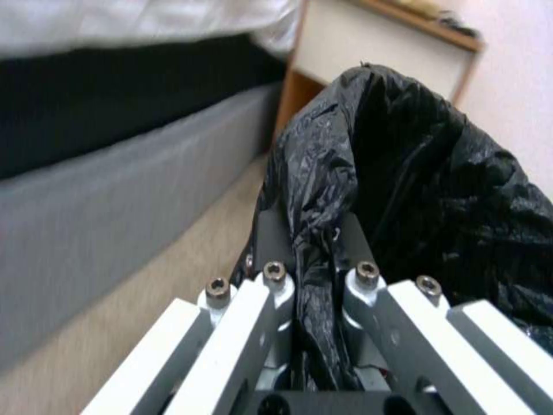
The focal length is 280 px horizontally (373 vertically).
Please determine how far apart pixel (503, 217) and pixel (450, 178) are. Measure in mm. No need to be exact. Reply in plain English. That's roughly 43 mm.
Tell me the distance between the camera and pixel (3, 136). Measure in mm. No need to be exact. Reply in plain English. 299 mm, roughly.
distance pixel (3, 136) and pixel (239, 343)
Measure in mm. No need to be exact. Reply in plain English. I get 373 mm.
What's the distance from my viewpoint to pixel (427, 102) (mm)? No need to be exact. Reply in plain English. I'd estimate 176 mm.
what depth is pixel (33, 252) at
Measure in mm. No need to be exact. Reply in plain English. Looks like 333 mm.
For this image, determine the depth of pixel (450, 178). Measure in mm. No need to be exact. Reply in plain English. It's about 204 mm away.
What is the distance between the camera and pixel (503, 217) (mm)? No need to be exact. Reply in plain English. That's 201 mm.
